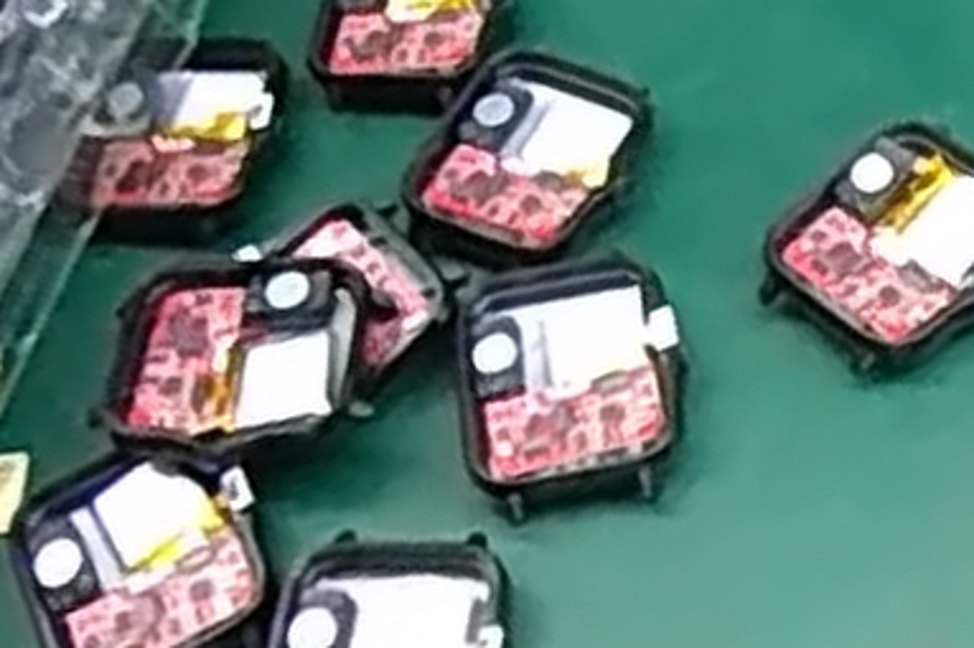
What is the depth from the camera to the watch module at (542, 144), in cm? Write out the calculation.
Edges: (574, 62), (476, 260)
Physical span across the view ≈ 4.2 cm
Span in pixels = sqrt((574 - 476)^2 + (260 - 62)^2) = 221 px
Focal length ≈ 1910 px
Distance = focal length * physical span / span in pixels = 1910 * 4.2 / 221 = 36.3 cm
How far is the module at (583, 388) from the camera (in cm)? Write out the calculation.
Edges: (570, 262), (569, 499)
Physical span across the view ≈ 4.1 cm
Span in pixels = sqrt((570 - 569)^2 + (499 - 262)^2) = 237 px
Distance = focal length * physical span / span in pixels = 1910 * 4.1 / 237 = 33.0 cm
